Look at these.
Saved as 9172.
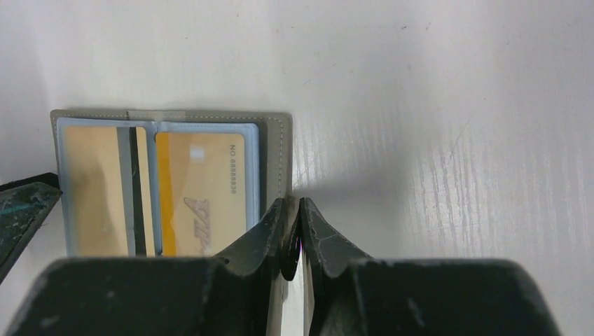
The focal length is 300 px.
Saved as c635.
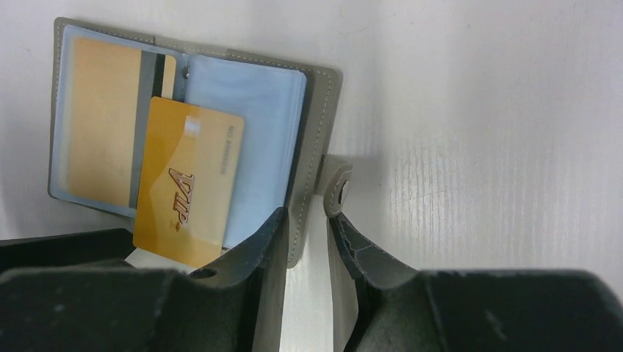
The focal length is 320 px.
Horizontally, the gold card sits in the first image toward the left.
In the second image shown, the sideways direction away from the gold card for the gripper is right.
